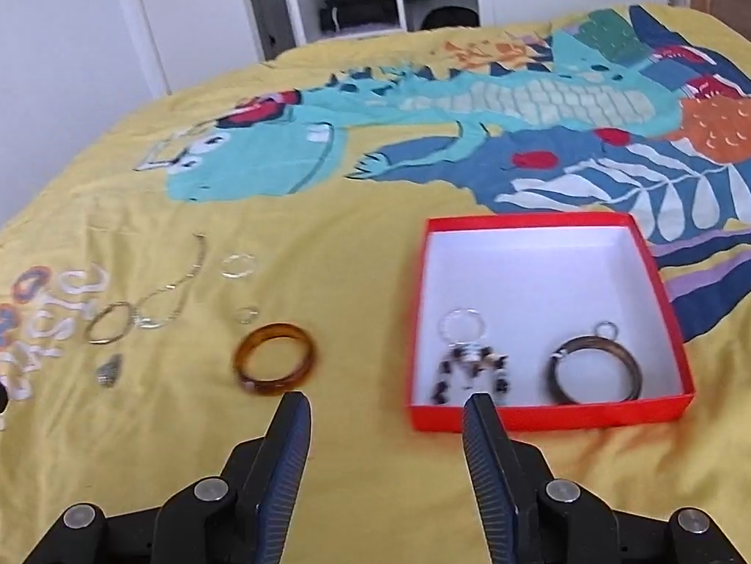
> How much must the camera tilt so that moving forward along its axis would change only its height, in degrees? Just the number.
48
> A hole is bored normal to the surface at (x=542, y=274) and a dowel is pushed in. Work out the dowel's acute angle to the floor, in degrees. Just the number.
88
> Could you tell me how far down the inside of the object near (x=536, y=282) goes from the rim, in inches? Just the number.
1
